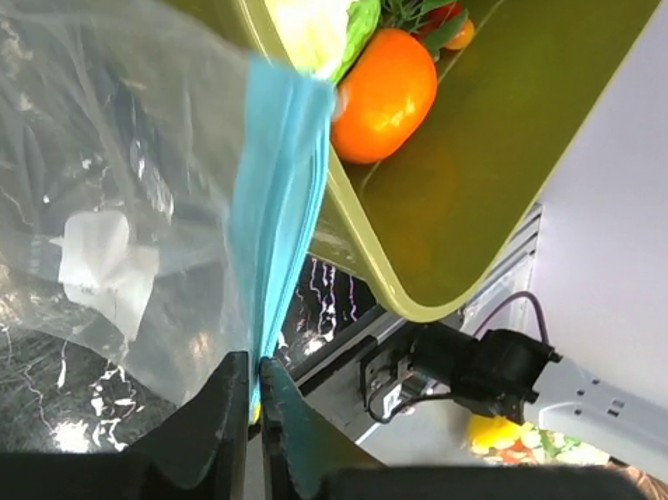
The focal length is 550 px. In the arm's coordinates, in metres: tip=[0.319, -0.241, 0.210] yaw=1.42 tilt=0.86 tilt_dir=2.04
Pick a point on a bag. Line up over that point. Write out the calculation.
Bag: pixel (98, 177)
Where the gripper would land: (254, 365)
Offset right in the picture ≈ 0.050 m (measured in the arm's xy plane; from this camera angle, the point appears left of the landing spot)
Offset up in the picture ≈ 0.018 m
Picture right, in the arm's axes = (cos(yaw), sin(yaw)) = (cos(1.42), sin(1.42)) = (0.150, 0.989)
Picture up, in the arm's axes = (-sin(yaw), cos(yaw)) = (-0.989, 0.150)
Move = offset right × picture right + offset up × picture up = 0.050 × (0.150, 0.989) + 0.018 × (-0.989, 0.150) = (-0.010, 0.052) m
New position = tip + move = (0.319, -0.241) + (-0.010, 0.052) = (0.309, -0.189) m
Distance to move = √((-0.010)² + 0.052²) = 0.053 m
Lined up already (within 0.02 m)? 0.053 ≥ 0.02, so no
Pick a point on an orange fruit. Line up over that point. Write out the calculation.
Orange fruit: pixel (388, 93)
Where the gripper would land: (254, 365)
Offset right in the picture ≈ 0.200 m
Offset up in the picture ≈ 0.060 m
Picture right, in the arm's axes = (cos(yaw), sin(yaw)) = (cos(1.42), sin(1.42)) = (0.150, 0.989)
Picture up, in the arm's axes = (-sin(yaw), cos(yaw)) = (-0.989, 0.150)
Move = offset right × picture right + offset up × picture up = 0.200 × (0.150, 0.989) + 0.060 × (-0.989, 0.150) = (-0.029, 0.207) m
New position = tip + move = (0.319, -0.241) + (-0.029, 0.207) = (0.290, -0.034) m
Distance to move = √((-0.029)² + 0.207²) = 0.209 m
Lined up already (within 0.02 m)? 0.209 ≥ 0.02, so no
